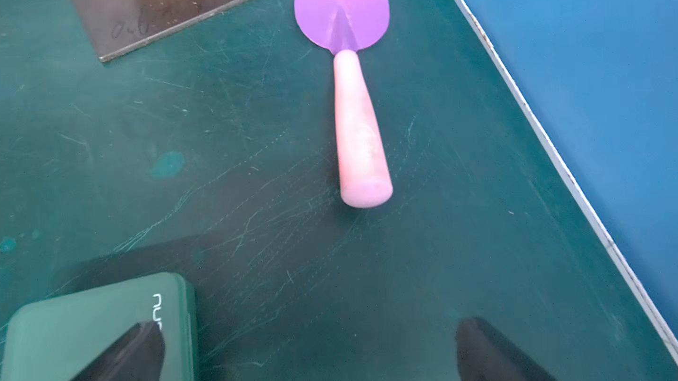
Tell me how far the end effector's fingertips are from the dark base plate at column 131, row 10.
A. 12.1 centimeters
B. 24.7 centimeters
B
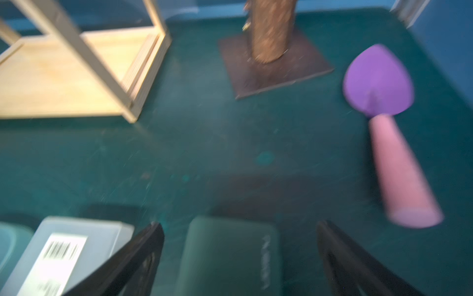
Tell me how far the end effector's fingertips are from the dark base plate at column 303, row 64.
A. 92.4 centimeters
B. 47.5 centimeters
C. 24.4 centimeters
C
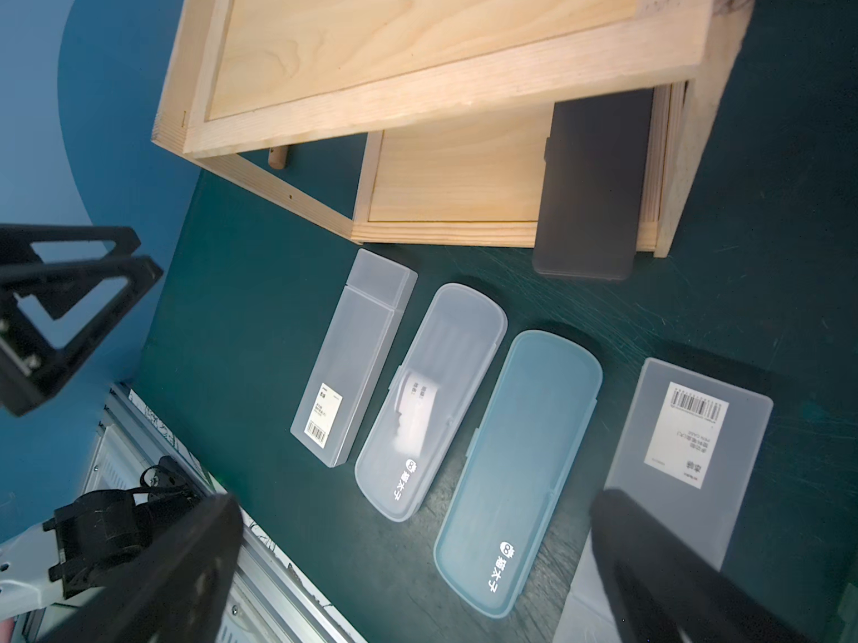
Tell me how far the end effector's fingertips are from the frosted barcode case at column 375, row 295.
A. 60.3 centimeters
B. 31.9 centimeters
B
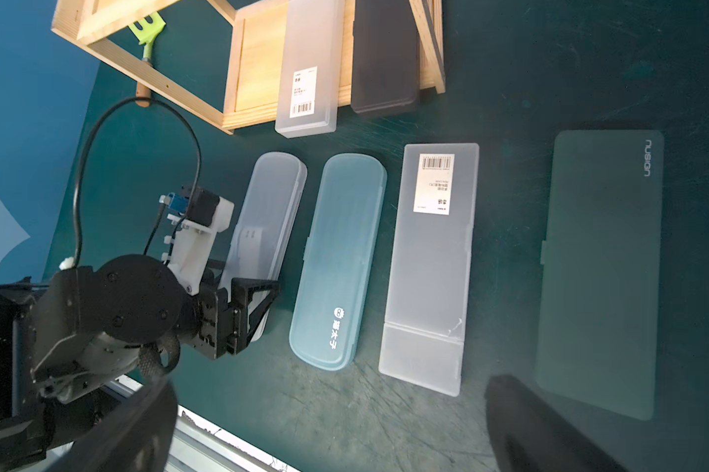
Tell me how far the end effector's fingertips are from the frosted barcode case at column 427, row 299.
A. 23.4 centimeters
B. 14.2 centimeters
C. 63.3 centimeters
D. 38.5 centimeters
A
